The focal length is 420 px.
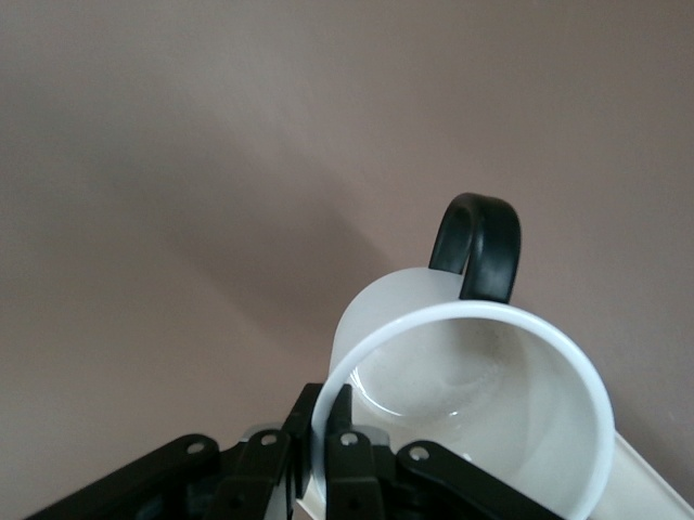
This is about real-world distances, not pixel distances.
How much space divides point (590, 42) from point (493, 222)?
0.288 meters

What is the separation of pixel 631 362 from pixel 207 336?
33.9 centimetres

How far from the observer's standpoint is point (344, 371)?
0.125 metres

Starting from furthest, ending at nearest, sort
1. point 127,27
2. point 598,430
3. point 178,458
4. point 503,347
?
point 127,27 → point 503,347 → point 598,430 → point 178,458

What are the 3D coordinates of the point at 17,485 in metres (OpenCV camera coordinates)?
(-0.293, 0.195, 0.368)

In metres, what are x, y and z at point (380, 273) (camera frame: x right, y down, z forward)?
(0.024, 0.007, 0.337)

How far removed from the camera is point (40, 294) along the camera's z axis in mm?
363

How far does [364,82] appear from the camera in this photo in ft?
1.100

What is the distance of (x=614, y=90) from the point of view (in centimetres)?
31.9

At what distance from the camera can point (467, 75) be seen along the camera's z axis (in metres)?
0.328

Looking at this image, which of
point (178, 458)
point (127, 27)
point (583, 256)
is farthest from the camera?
point (127, 27)

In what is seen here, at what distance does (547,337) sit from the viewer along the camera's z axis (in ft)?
0.402

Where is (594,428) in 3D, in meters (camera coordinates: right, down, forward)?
(0.077, 0.052, 0.131)

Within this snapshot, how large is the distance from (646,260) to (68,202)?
0.475 m

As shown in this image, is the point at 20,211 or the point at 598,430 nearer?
the point at 598,430

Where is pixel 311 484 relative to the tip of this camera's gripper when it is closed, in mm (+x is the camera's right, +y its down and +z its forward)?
(-15, 83, 110)

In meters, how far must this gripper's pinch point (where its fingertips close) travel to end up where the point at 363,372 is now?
0.043

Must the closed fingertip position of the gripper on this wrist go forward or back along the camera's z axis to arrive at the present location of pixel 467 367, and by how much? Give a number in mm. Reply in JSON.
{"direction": "forward", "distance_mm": 28}

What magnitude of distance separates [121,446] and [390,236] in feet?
0.960

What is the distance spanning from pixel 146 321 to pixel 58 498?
0.178 meters

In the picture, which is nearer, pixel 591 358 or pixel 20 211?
pixel 591 358

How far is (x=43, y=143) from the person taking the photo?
360 mm

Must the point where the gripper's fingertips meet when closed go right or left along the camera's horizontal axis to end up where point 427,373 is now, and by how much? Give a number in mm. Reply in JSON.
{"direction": "right", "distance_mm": 46}

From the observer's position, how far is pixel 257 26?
34.2cm

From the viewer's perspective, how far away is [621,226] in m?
0.321

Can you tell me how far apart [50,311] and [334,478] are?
0.372m

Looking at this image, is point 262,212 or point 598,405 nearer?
point 598,405
